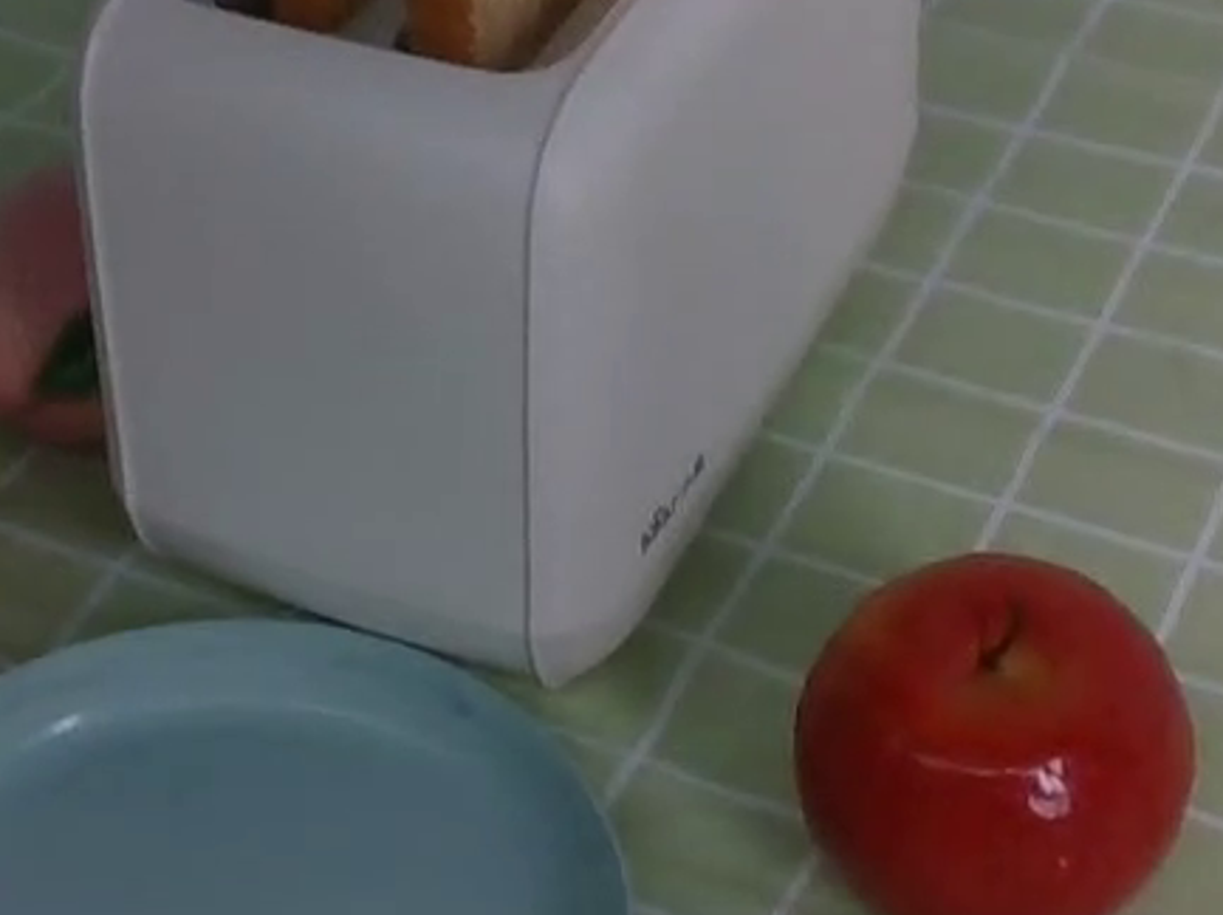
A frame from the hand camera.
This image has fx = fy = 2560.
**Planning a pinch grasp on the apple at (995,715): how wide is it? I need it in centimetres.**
7.9 cm

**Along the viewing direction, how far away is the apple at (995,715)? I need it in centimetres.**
50.6 cm

